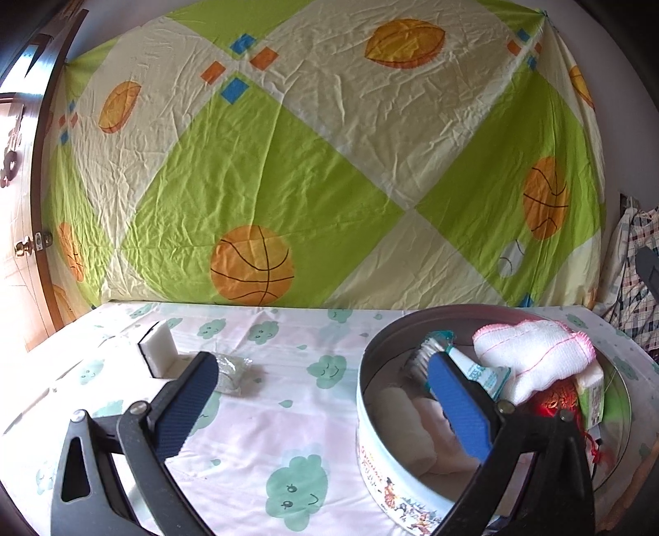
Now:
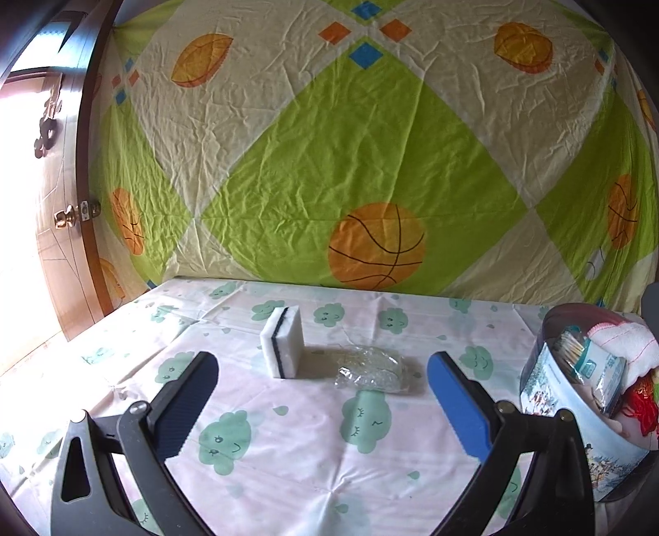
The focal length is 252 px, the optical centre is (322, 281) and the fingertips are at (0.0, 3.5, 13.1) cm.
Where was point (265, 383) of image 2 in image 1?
[142, 381]
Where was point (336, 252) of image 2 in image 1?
[217, 273]
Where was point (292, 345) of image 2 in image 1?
[154, 350]
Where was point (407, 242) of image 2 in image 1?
[274, 259]
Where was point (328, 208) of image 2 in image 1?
[205, 235]
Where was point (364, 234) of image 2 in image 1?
[235, 255]
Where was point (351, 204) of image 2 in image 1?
[222, 230]
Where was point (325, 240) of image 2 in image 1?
[207, 263]
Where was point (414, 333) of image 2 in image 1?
[276, 344]
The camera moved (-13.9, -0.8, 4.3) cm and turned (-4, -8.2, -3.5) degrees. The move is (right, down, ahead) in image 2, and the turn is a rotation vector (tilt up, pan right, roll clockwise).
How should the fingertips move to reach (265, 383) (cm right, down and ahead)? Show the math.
In image 1: (142, 381)
Lens distortion: too large to triangulate
Estimated depth ≈ 23.4 cm
Right of the camera ≈ -5.7 cm
Down from the camera ≈ 10.1 cm
From the fingertips = (right, down, depth) - fingertips = (-5.7, 10.1, 23.4) - (0.0, 3.5, 13.1) = (-5.7, 6.6, 10.3) cm
Would the fingertips close on that exact spot? no
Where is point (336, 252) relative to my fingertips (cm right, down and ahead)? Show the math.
In image 1: (217, 273)
Lens distortion: too large to triangulate
Estimated depth ≈ 38.0 cm
Right of the camera = (x - centre x) * depth / focal length = (336 - 322) * 38.0 / 252 = 2.1 cm
Down from the camera = (y - centre y) * depth / focal length = (252 - 281) * 38.0 / 252 = -4.4 cm
From the fingertips = (right, down, depth) - fingertips = (2.1, -4.4, 38.0) - (0.0, 3.5, 13.1) = (2.1, -7.9, 24.9) cm
Would the fingertips close on that exact spot? no
